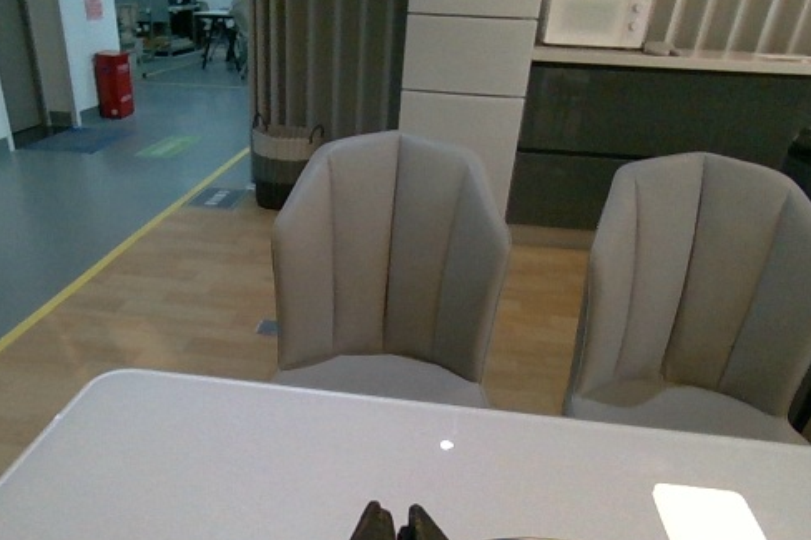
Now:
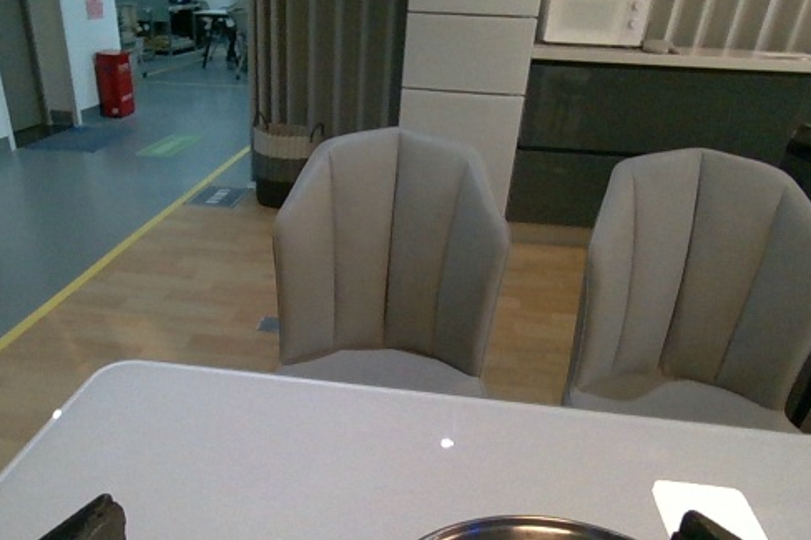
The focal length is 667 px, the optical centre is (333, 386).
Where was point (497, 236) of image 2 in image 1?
[498, 241]
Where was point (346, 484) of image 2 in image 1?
[345, 497]
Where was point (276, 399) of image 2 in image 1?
[274, 409]
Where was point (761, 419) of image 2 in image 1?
[765, 427]
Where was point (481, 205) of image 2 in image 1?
[481, 209]
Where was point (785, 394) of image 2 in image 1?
[788, 401]
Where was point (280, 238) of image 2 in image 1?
[278, 242]
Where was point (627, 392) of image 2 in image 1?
[629, 399]
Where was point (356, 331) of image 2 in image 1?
[355, 336]
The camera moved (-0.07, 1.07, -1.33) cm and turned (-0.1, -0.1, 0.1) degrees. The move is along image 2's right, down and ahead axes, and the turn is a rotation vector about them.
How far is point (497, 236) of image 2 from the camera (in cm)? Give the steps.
In image 1: (498, 241)
Lens distortion: small
Corrected for the turn = (498, 241) rotated by (0.1, 0.1, -0.1) degrees = (499, 239)
Shift in y = 239 − 236 = 3 px, too small to triangulate
Depth by eye ≈ 127.9 cm
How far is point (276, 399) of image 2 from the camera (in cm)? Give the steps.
In image 1: (274, 409)
Lens distortion: small
Corrected for the turn = (274, 409) rotated by (0.1, 0.1, -0.1) degrees = (275, 408)
Shift in y = 408 − 399 = 9 px, too small to triangulate
Depth by eye ≈ 80.6 cm
